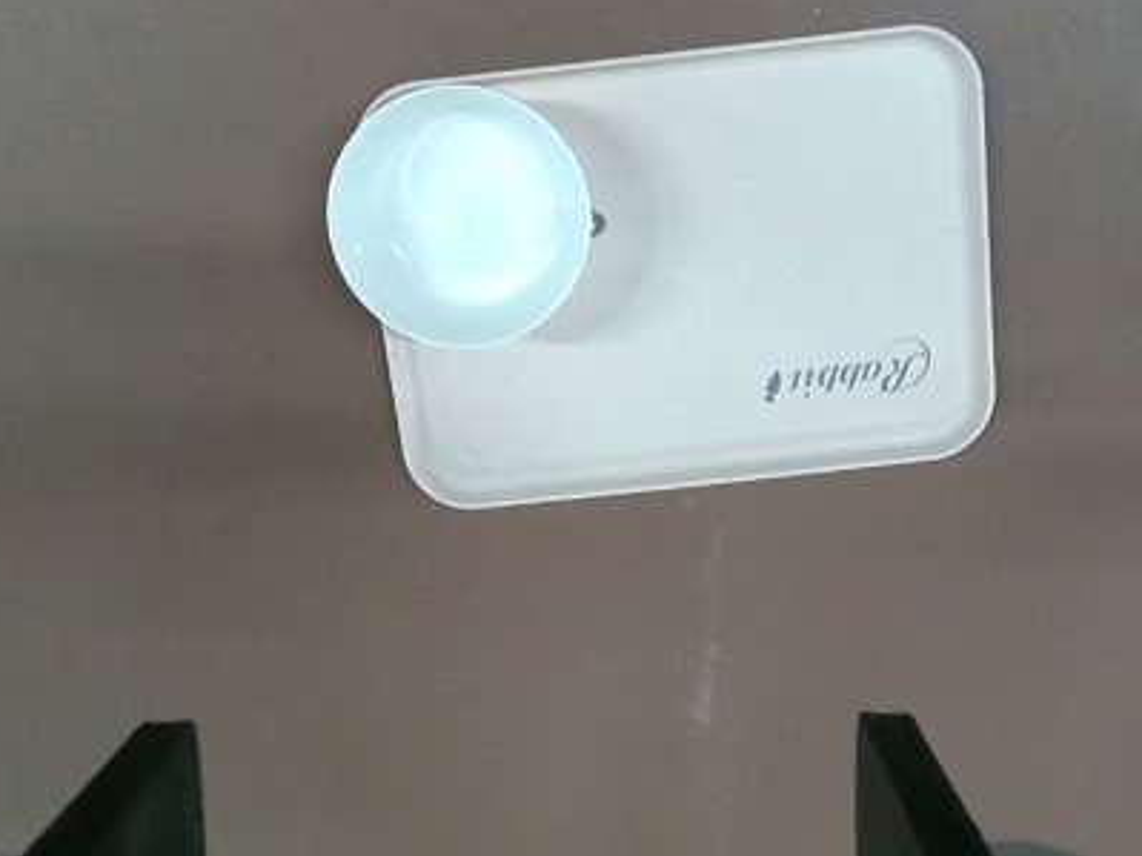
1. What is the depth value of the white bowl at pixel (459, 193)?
53.2 cm
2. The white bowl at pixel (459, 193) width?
11.7 cm
